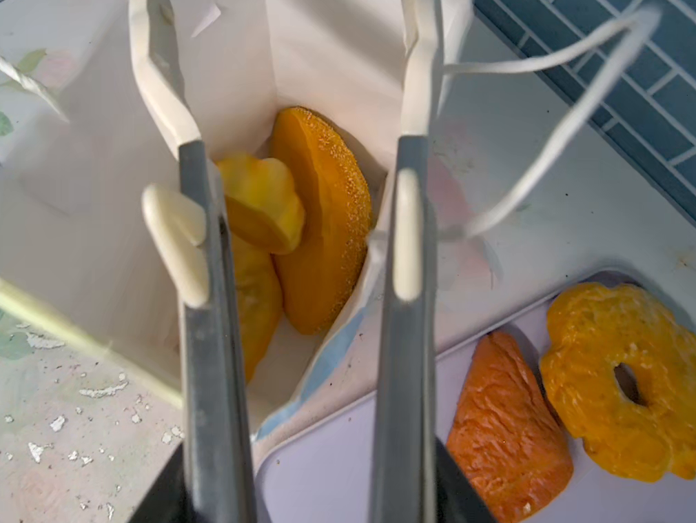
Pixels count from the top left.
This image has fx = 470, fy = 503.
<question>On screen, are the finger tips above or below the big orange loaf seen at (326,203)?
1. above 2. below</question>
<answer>2</answer>
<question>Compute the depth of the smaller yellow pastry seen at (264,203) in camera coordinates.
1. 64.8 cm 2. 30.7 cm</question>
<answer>2</answer>
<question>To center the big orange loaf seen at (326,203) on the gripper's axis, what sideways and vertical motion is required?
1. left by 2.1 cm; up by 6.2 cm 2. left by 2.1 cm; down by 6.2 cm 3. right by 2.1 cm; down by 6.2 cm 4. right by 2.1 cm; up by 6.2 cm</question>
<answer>3</answer>
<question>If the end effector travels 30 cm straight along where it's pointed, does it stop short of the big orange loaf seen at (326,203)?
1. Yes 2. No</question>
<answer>2</answer>
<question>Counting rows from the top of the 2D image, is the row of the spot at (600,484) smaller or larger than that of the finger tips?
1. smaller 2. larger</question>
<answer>2</answer>
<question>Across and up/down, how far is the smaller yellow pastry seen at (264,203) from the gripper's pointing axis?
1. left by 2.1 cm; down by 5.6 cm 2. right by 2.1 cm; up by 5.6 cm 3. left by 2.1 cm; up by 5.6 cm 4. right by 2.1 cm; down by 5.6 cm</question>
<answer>1</answer>
